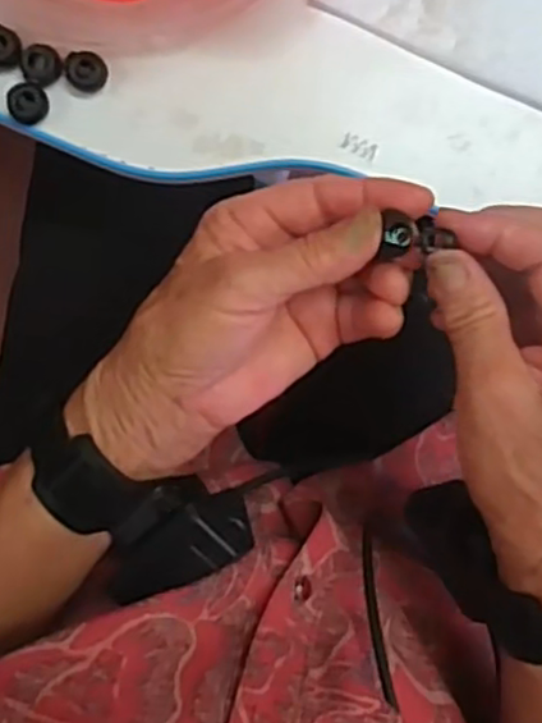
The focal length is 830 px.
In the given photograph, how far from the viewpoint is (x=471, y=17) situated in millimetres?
383

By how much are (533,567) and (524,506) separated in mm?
31

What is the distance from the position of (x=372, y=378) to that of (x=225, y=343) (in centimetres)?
27.1

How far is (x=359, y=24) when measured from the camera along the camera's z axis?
1.263 ft

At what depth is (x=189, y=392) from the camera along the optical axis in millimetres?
335

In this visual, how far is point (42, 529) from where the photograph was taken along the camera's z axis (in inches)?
14.06

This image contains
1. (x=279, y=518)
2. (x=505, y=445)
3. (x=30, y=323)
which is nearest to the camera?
(x=505, y=445)

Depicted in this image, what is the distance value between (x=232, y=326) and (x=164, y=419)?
0.05 meters

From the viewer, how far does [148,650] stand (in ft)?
1.15

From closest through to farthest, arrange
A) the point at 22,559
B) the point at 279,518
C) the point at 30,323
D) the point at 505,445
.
the point at 505,445 → the point at 22,559 → the point at 279,518 → the point at 30,323

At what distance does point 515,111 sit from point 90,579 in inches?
11.76

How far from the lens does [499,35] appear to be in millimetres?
382

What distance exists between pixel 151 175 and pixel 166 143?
0.65 inches

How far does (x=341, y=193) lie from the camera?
1.084ft

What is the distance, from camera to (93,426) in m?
0.35

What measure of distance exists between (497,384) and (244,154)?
17.2 centimetres

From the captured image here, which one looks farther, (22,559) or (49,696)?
(22,559)

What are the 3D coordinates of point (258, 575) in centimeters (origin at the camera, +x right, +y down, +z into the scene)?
(-0.5, 9.9, 38.5)

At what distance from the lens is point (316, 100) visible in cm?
38.8

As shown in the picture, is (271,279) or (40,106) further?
(40,106)

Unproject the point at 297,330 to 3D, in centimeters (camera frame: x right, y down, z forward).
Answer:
(1.2, -1.3, 35.6)

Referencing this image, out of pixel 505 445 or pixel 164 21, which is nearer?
pixel 505 445

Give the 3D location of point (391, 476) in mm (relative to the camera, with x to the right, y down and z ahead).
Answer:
(70, 66, 472)
